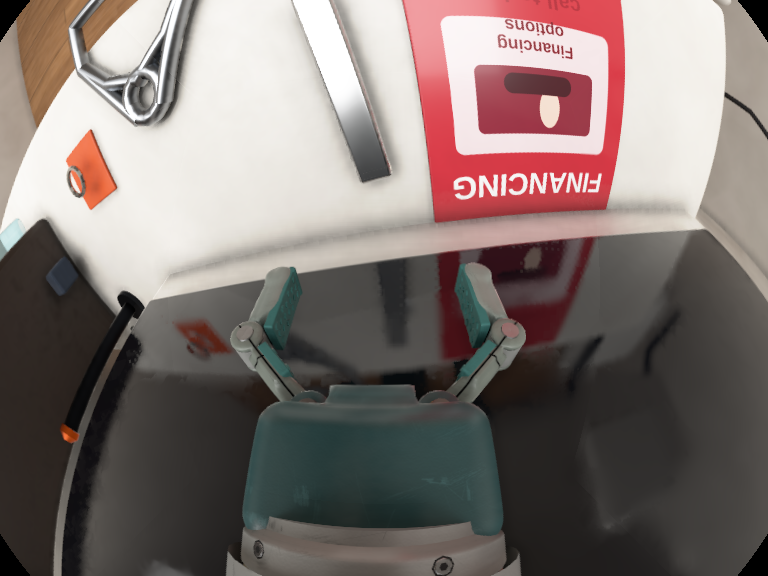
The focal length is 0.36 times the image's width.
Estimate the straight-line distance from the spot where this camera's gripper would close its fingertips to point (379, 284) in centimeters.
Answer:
6.5

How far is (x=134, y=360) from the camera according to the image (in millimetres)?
172

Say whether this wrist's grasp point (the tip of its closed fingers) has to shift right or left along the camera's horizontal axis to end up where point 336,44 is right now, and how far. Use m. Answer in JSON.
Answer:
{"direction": "left", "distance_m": 0.032}

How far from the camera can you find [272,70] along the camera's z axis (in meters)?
0.167

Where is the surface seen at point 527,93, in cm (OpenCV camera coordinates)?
(12.5, -16.9, 17.4)

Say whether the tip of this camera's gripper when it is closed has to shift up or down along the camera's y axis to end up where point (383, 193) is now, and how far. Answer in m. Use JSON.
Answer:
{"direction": "up", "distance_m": 0.086}

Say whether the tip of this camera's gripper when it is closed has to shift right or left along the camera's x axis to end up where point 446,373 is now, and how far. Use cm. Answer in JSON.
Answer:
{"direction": "right", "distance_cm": 3.4}

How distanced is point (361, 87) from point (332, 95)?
0.023 metres

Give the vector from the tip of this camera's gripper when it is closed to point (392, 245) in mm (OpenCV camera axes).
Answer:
(11, -35, 139)

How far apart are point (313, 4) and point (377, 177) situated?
0.161m

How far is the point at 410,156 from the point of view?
0.749ft

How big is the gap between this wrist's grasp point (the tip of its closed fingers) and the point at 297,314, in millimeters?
83

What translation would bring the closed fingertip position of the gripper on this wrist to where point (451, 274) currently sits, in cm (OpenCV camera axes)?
(4.8, -0.4, 5.9)

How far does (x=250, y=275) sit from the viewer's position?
269 mm

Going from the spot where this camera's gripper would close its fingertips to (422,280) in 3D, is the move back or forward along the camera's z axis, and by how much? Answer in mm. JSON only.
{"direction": "forward", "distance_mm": 60}

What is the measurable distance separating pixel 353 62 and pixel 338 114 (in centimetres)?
4.5

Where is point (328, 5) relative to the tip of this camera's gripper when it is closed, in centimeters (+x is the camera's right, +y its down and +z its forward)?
(-3.7, -20.0, 0.1)

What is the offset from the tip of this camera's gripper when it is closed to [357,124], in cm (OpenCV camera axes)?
(-1.8, -12.5, 7.2)

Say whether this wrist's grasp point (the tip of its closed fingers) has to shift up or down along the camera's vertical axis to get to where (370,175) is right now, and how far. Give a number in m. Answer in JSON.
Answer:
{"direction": "up", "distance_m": 0.092}

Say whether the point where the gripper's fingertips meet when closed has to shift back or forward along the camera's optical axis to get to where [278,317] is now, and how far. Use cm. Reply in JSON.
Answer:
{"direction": "back", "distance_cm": 2.4}
